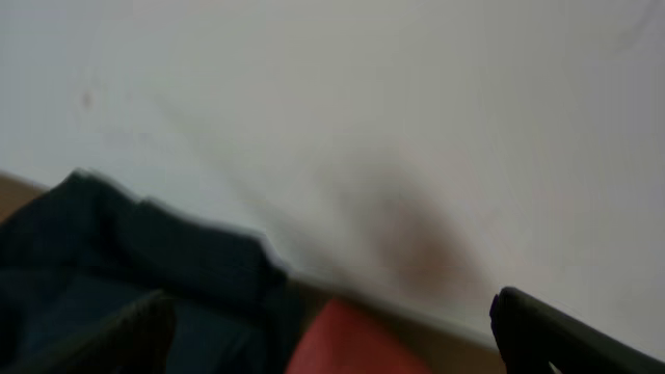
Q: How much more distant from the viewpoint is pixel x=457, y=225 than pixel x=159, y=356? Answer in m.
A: 0.170
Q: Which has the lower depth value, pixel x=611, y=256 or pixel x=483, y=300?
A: pixel x=611, y=256
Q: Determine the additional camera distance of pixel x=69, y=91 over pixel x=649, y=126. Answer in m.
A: 0.128
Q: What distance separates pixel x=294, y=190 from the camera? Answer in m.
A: 0.290
